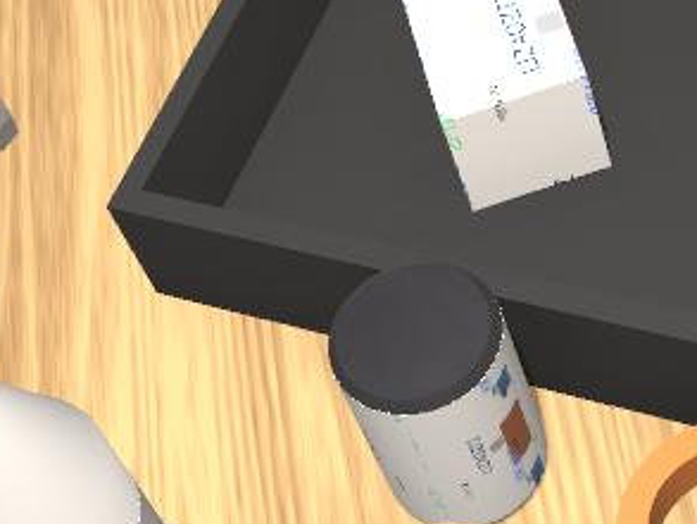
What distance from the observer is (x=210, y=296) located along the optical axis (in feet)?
3.47

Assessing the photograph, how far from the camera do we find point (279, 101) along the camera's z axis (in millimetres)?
1126

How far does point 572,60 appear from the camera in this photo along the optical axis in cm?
99.7

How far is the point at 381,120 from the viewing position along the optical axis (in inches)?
43.35

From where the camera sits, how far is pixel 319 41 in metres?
1.14
